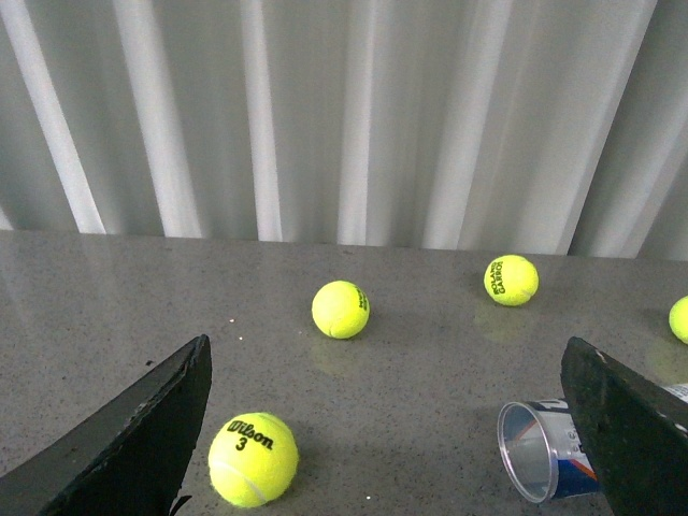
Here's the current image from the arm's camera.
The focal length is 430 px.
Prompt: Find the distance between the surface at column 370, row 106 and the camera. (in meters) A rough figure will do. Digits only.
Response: 0.58

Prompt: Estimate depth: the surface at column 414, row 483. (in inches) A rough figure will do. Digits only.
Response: 14

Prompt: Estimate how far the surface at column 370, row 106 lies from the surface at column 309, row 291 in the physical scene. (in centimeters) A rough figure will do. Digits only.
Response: 27

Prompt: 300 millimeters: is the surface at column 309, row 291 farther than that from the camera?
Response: Yes.

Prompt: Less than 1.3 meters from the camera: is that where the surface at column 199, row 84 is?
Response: Yes.

